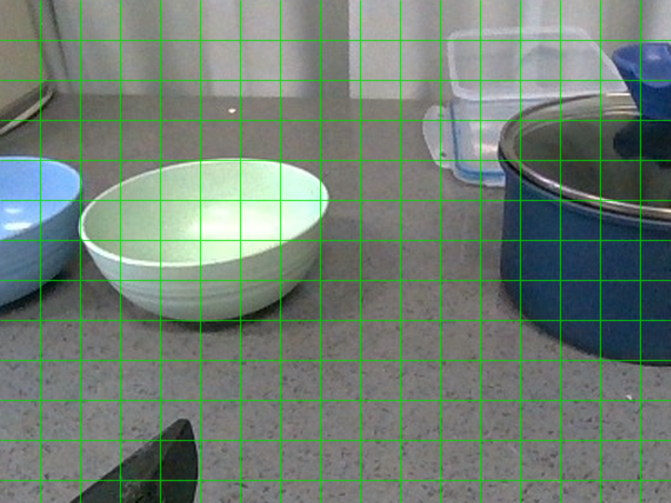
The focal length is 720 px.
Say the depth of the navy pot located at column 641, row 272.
Roughly 30.8 centimeters.
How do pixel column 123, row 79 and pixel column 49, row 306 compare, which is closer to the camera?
Pixel column 49, row 306.
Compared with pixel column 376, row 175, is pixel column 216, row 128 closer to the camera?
No.
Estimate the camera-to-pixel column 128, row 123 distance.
Roughly 71.5 centimeters.
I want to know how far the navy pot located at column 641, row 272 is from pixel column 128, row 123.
Roughly 54.2 centimeters.
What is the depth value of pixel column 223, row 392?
Roughly 34.4 centimeters.
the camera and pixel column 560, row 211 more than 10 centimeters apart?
Yes.
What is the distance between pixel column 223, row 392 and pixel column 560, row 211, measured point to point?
Roughly 17.9 centimeters.
